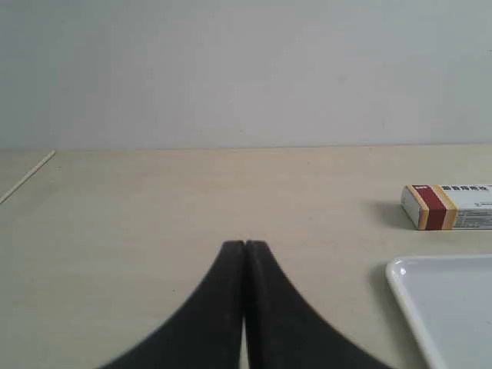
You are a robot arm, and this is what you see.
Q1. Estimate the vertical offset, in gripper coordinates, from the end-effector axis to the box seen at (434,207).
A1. Shift 13.2 centimeters down.

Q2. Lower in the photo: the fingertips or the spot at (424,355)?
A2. The spot at (424,355) is lower in the photo.

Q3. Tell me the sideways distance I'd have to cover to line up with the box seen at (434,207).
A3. It's 22.5 centimeters right.

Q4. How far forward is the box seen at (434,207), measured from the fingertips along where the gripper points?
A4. Looks like 31.0 centimeters.

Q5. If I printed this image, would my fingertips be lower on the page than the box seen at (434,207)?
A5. Yes.

